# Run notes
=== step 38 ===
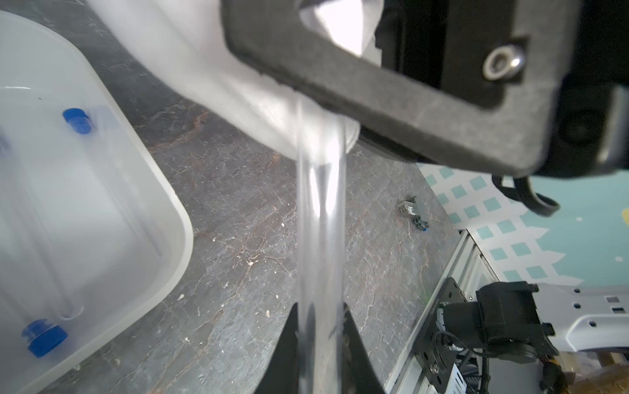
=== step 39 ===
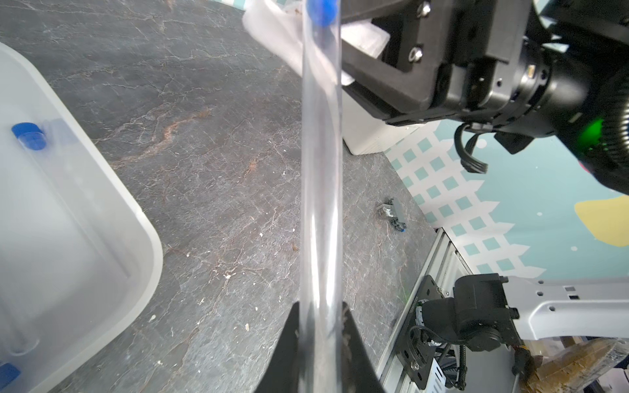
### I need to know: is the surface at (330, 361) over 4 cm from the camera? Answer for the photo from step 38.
Yep

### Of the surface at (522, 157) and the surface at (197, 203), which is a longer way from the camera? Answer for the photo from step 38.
The surface at (197, 203) is deeper.

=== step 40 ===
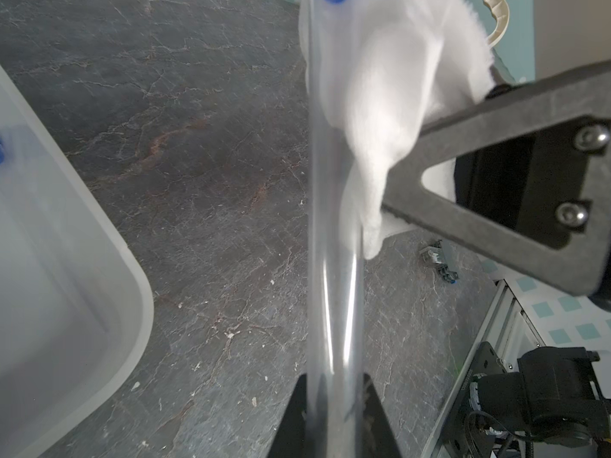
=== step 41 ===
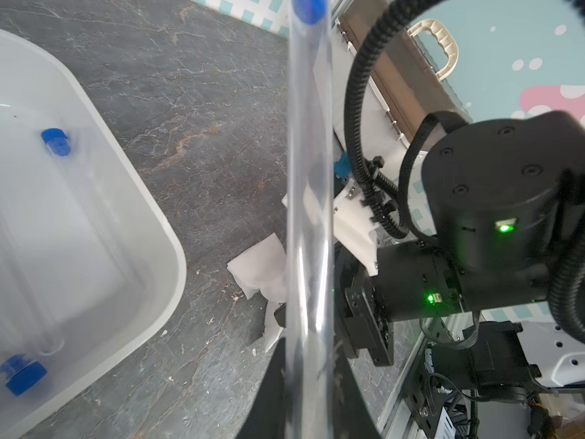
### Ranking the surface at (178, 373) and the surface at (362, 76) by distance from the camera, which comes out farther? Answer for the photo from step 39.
The surface at (178, 373) lies farther out.

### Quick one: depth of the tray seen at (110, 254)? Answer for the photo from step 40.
Depth: 18.8 cm.

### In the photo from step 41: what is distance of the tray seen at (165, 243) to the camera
Around 19.9 cm.

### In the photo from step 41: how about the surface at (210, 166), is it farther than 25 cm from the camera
Yep

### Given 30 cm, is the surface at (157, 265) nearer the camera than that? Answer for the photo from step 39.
Yep

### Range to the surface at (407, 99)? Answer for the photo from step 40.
It's 6.6 cm away.

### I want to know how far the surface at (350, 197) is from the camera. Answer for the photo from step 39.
44.8 cm, roughly.

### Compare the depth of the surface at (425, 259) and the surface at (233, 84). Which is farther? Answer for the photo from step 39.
The surface at (425, 259) is the more distant one.

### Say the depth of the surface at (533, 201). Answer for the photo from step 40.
That's 8.8 cm.

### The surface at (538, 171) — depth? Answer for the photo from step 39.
It's about 48.0 cm away.

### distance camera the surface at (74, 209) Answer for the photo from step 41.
Approximately 22.2 cm.

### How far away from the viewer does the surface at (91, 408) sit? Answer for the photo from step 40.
It's about 14.7 cm away.

